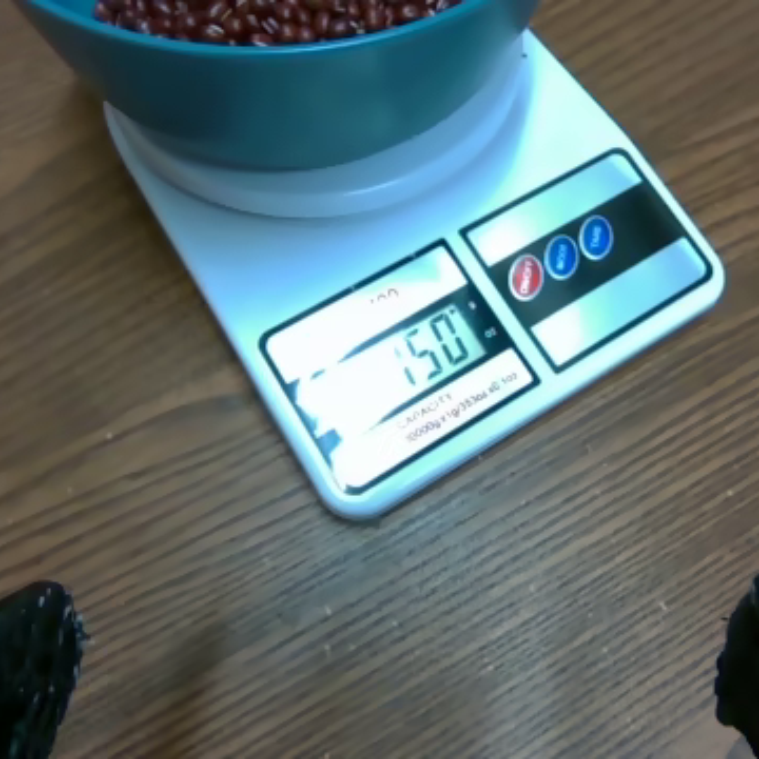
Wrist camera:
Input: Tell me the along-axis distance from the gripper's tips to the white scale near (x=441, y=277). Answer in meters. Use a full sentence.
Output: The axial distance from the jaws to the white scale near (x=441, y=277) is 0.137 meters.
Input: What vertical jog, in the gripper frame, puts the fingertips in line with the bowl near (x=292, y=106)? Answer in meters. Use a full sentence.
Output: The up/down offset of the bowl near (x=292, y=106) from the tool axis, in the tool frame, is 0.060 meters up.
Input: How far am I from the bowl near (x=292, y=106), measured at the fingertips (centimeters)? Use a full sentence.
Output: The distance separating the bowl near (x=292, y=106) from the fingertips is 12.0 centimeters.
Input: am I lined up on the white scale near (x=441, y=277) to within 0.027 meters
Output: Yes
